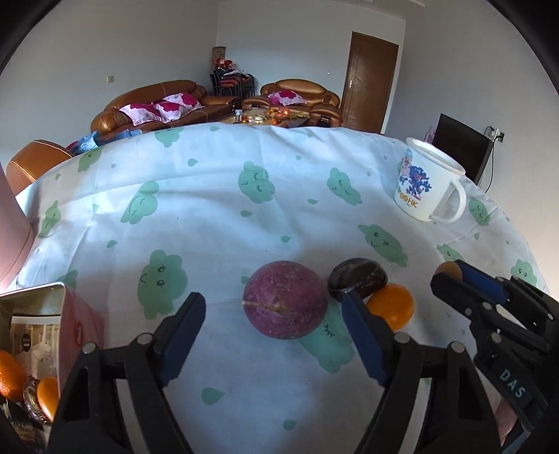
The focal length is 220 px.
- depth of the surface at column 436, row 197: 220 millimetres.
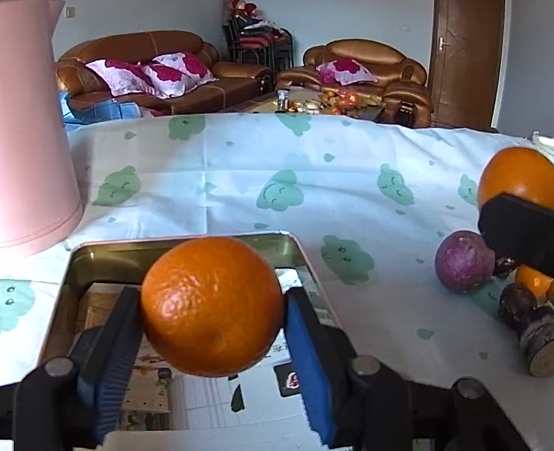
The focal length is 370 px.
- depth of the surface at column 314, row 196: 390 millimetres.
